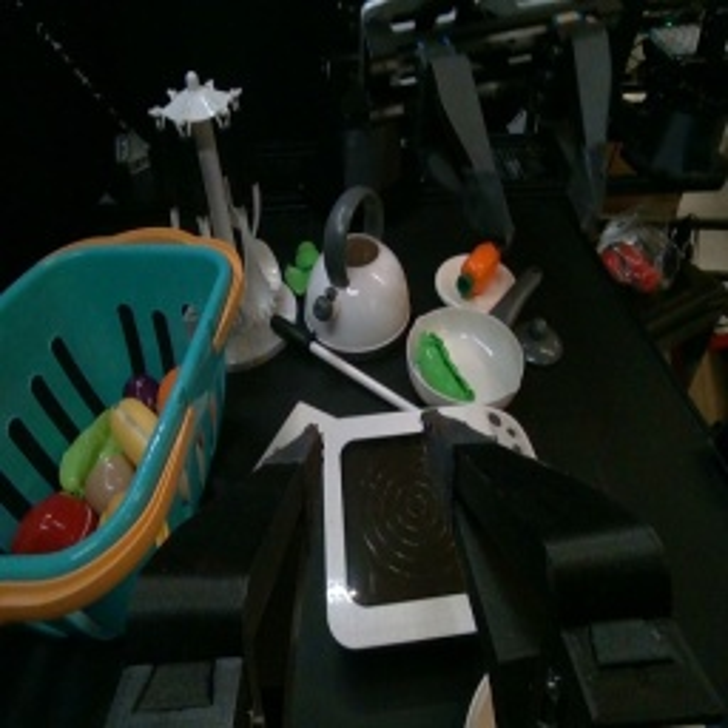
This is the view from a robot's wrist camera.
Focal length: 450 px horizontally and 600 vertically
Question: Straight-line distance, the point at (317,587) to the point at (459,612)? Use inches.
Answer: 4.5 inches

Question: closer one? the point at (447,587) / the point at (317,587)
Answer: the point at (447,587)

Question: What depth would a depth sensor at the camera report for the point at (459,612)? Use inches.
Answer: 11.4 inches

